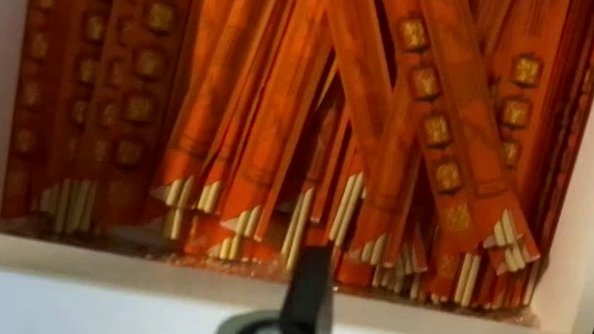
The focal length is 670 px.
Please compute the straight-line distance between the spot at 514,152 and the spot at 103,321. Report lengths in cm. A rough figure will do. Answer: 24
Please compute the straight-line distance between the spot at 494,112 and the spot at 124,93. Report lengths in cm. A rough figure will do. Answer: 21
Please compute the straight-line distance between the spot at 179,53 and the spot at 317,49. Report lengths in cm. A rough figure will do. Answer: 8
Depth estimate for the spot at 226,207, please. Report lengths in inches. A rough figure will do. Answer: 16
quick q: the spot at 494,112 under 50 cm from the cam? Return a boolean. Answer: True
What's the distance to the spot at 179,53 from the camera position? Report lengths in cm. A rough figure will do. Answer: 40
